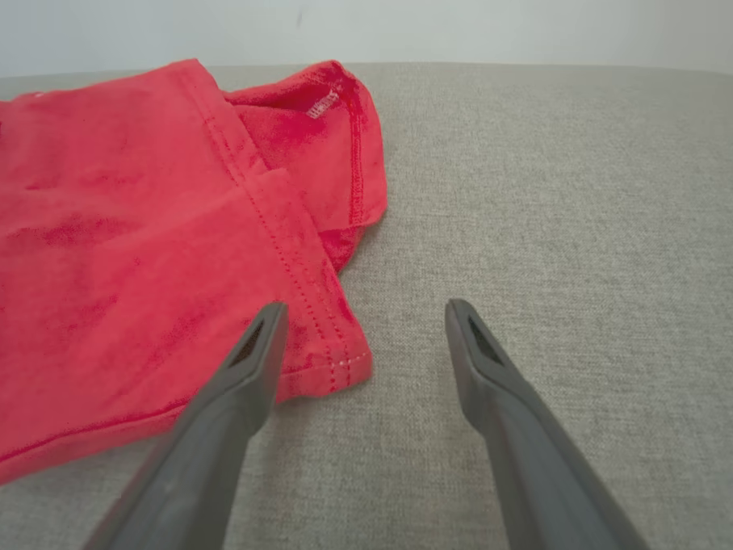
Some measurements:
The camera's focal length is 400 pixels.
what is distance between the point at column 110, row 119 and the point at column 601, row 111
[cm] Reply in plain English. The vector from the point at column 110, row 119 to the point at column 601, row 111 has a length of 28.4 centimeters.
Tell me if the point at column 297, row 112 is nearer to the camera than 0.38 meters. yes
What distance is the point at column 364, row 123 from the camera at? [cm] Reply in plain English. The camera sees the point at column 364, row 123 at a depth of 22.1 centimeters.
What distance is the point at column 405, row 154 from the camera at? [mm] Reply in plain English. The camera sees the point at column 405, row 154 at a depth of 220 millimeters.
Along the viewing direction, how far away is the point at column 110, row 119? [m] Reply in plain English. The distance from the camera to the point at column 110, row 119 is 0.201 meters.
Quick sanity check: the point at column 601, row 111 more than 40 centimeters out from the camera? no
